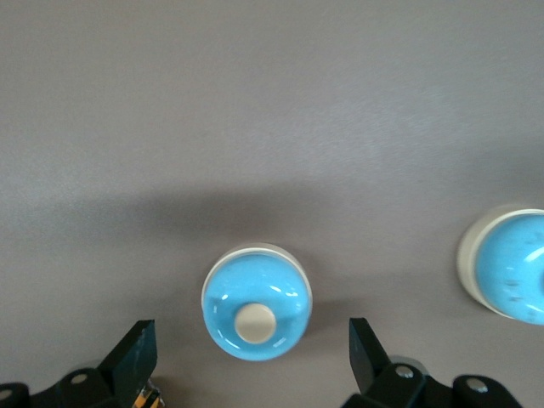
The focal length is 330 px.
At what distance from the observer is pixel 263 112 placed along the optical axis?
19.3 cm

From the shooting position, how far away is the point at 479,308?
19.9 centimetres

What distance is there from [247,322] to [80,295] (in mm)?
118

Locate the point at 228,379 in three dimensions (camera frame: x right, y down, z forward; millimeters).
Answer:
(-29, 110, 207)

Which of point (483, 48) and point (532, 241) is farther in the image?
point (483, 48)

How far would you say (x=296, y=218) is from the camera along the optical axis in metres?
0.198

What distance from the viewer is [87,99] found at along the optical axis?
0.641ft

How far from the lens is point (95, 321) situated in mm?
207

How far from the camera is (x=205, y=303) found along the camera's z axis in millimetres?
171

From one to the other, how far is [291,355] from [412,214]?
114 mm

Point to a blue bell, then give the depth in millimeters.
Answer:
[256,302], 163 millimeters

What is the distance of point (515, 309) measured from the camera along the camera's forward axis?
0.167m

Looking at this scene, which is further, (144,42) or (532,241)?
(144,42)

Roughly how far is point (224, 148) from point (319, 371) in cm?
14.9

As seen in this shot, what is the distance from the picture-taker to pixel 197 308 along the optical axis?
20.4cm

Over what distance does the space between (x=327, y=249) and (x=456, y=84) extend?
0.397ft

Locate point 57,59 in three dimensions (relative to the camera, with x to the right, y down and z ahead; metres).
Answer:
(-0.129, -0.087, 0.194)
